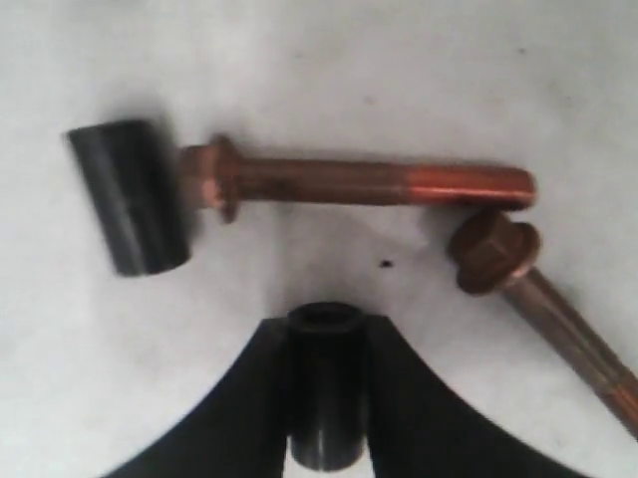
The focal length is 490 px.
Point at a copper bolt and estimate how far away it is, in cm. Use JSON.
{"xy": [220, 178], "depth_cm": 10.3}
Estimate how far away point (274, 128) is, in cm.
11.3
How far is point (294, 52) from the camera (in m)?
0.109
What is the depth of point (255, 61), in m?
0.110
